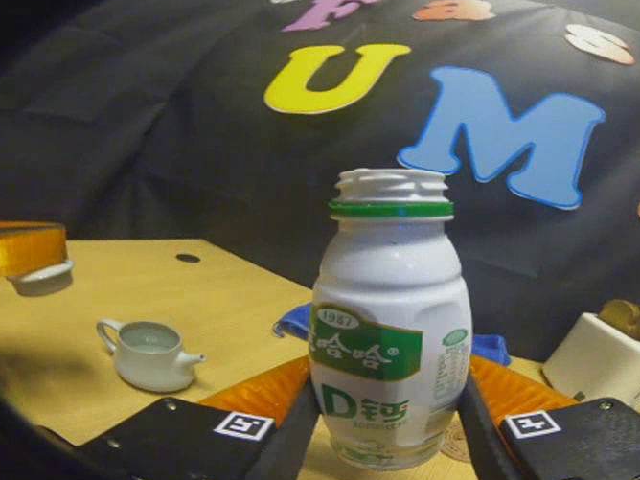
- The point at (364, 310) and the point at (455, 286): distance? Report lengths in inches.
- 1.3 inches
- Say the depth of the point at (455, 286). Report lengths in inches.
- 3.4 inches
- Which is farther away in this picture, the point at (413, 284) or the point at (201, 369)?
- the point at (201, 369)
- Tell me how far it is between the point at (422, 429) and the point at (289, 426). Report lengths in inches.
- 2.3 inches
- Report the depth value at the point at (364, 310). Report lengths in inches.
- 3.3 inches
- Could you check which is nearer to the camera, the point at (289, 426) or the point at (125, 236)?
- the point at (289, 426)
- Estimate the distance from the camera to the point at (422, 429). Report lengths in inches.
- 3.5 inches
